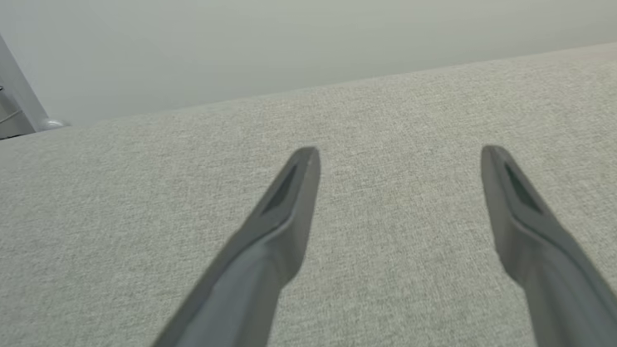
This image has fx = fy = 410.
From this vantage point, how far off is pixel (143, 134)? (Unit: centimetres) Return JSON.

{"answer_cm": 34.5}

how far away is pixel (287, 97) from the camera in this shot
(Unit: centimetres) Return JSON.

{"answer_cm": 35.9}

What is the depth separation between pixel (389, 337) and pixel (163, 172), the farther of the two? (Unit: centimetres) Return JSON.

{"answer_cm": 12.0}

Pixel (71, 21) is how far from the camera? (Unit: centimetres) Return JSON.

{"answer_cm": 56.0}

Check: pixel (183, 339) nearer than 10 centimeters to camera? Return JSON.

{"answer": true}

